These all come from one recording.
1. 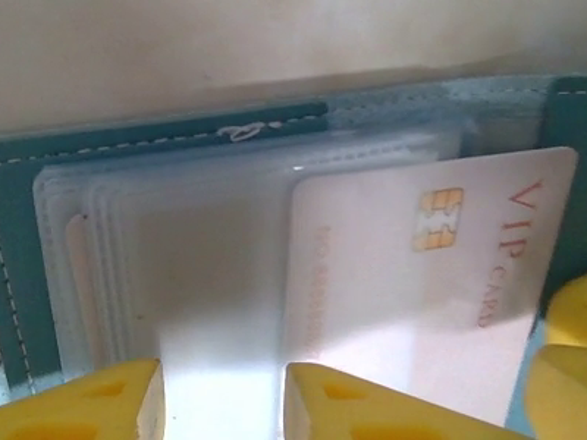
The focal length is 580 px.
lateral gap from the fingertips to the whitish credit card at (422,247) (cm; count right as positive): 3.4
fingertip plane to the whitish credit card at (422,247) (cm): 1.6
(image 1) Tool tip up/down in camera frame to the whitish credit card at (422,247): up
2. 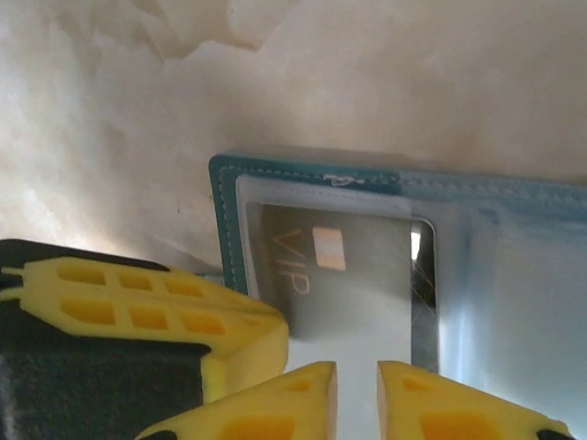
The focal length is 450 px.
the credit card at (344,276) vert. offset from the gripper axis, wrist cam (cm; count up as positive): 0.7
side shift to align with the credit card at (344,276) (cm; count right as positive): -0.3
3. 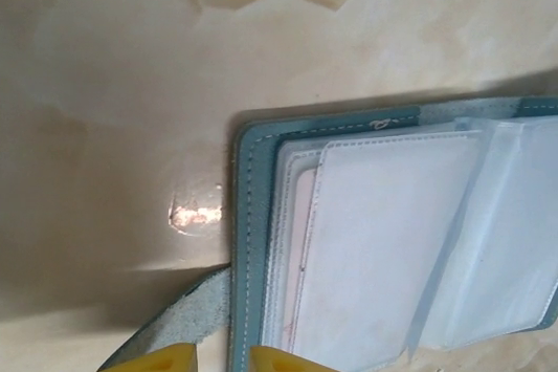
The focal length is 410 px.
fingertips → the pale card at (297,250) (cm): 3.8
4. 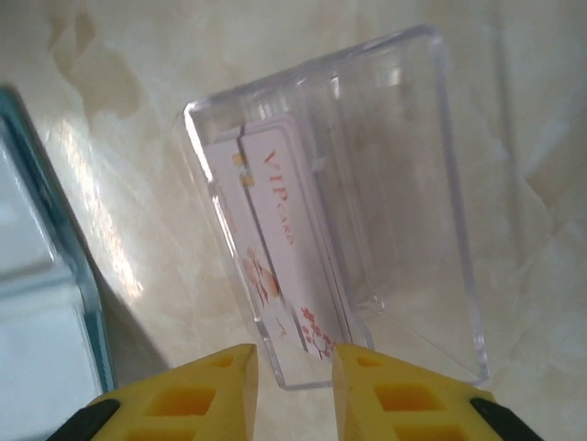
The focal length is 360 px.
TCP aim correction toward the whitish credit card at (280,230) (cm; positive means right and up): [-0.5, 2.0]
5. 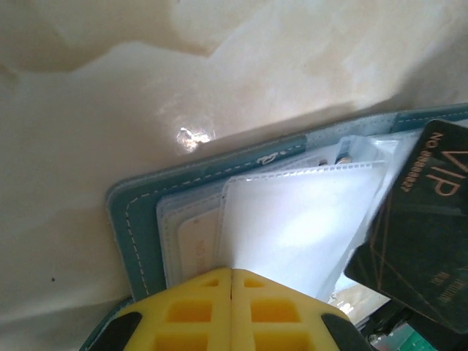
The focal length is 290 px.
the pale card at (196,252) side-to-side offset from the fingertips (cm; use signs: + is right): -1.0
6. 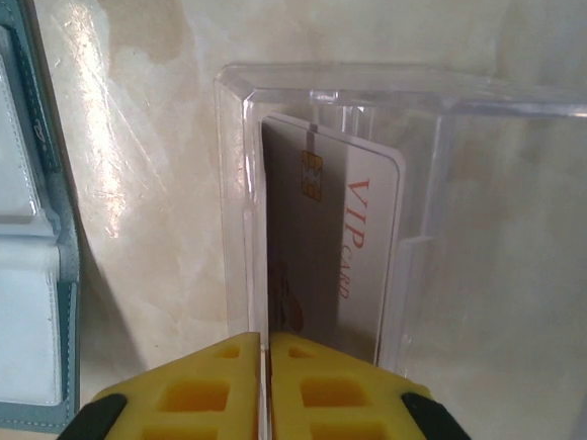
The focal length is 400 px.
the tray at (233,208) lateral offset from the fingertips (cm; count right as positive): -1.1
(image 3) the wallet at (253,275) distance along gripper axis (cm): 2.8
